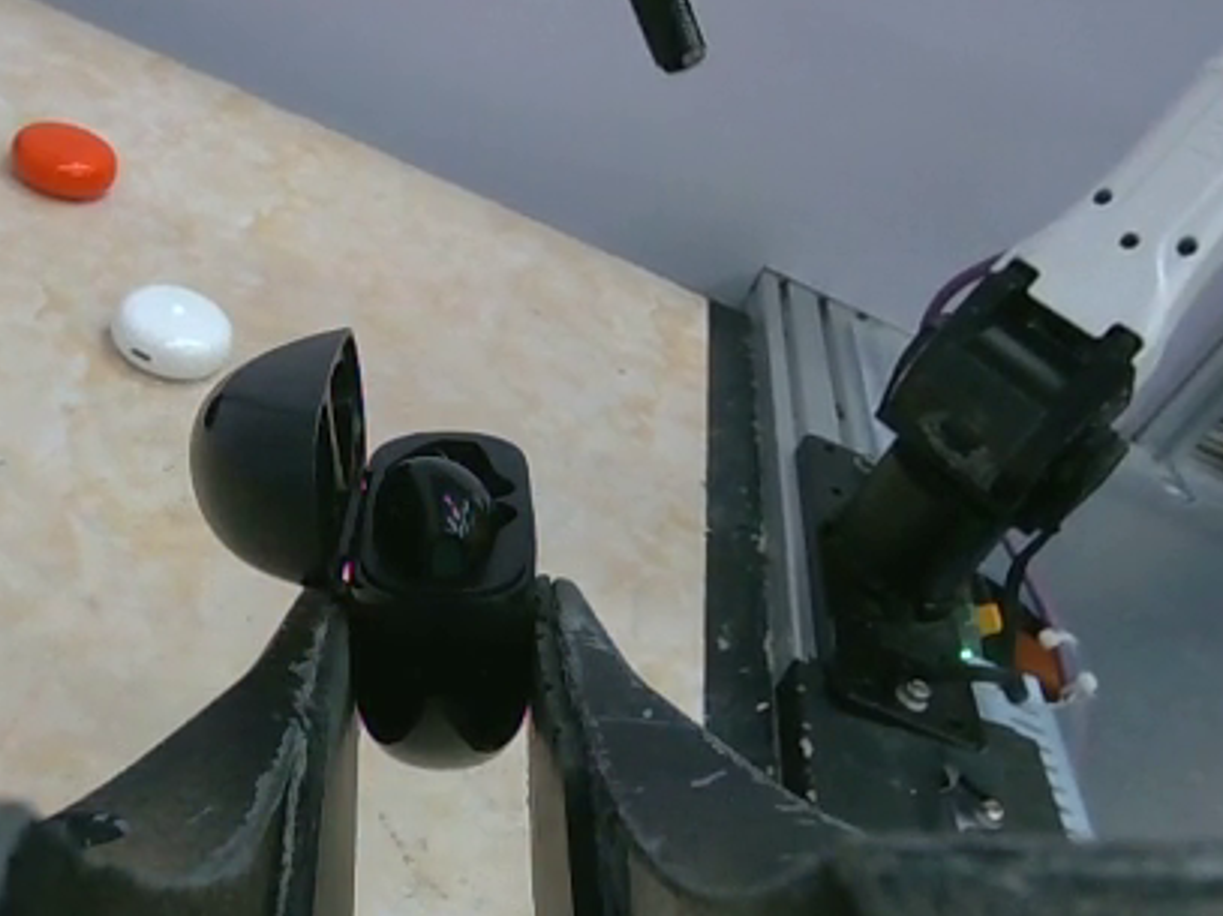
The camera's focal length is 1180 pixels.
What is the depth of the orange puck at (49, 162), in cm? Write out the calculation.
Physical span ≈ 4.6 cm
Endpoints: (13, 162), (115, 162)
Span in pixels = 115 - 13 = 102 px
Depth = focal length · physical span / span in pixels = 1180 · 4.6 / 102 = 53.2 cm
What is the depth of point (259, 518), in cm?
12.3
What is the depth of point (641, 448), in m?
0.57
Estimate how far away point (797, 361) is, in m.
0.71
